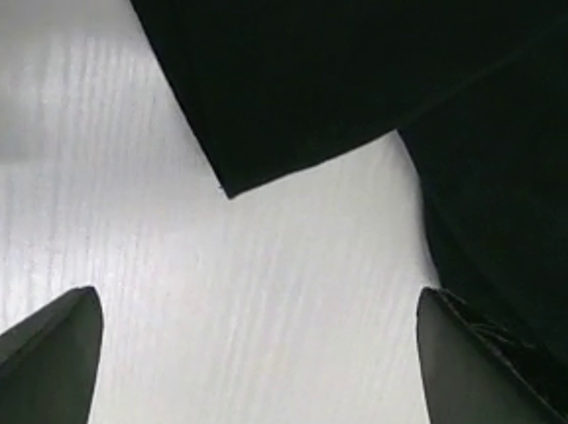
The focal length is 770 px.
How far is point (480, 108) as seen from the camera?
0.668 ft

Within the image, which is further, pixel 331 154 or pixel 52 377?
pixel 331 154

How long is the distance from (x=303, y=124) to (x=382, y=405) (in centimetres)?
13.7

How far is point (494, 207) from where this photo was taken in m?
0.23

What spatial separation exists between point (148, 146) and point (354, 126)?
0.05 meters

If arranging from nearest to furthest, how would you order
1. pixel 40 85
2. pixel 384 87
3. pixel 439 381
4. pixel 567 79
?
pixel 439 381, pixel 40 85, pixel 384 87, pixel 567 79

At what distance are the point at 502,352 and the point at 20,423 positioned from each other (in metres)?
0.07

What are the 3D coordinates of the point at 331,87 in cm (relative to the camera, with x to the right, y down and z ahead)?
(1.1, -2.9, 17.9)

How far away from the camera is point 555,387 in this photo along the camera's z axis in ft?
0.31

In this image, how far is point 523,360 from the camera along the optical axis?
0.346 feet

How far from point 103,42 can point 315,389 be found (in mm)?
146

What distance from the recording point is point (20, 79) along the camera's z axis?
0.499 ft

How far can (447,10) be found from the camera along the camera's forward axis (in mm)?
179

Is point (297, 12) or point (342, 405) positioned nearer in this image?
point (297, 12)

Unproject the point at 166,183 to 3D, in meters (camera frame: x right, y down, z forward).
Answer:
(-0.028, -0.007, 0.182)

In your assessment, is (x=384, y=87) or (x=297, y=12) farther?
(x=384, y=87)

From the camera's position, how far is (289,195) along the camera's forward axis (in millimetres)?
201

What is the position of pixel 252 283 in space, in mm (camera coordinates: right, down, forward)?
(-9, 20, 215)

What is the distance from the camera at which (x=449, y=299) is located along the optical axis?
0.438 ft

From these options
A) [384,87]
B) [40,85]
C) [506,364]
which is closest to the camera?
[506,364]

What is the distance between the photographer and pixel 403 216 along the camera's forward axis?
0.737ft

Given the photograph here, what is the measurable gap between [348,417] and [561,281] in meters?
0.09

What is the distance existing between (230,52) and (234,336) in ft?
0.31
